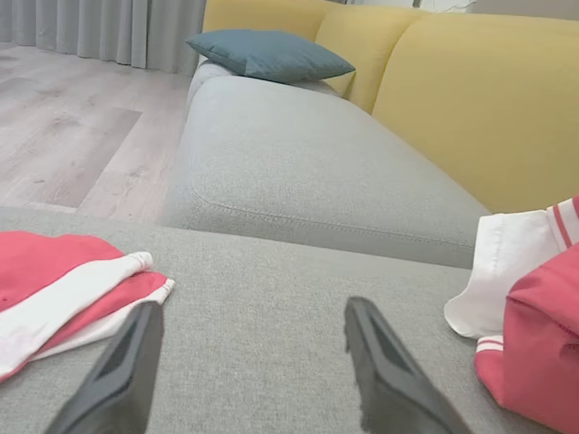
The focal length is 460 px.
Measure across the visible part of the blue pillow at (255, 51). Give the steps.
Actual span ≈ 64.8 cm
Edge pixels: (188, 39), (352, 70)
Span in pixels = sqrt((352 - 188)^2 + (70 - 39)^2) = 167 px
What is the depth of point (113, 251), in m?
0.35
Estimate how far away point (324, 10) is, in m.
2.60
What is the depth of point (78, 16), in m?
3.33
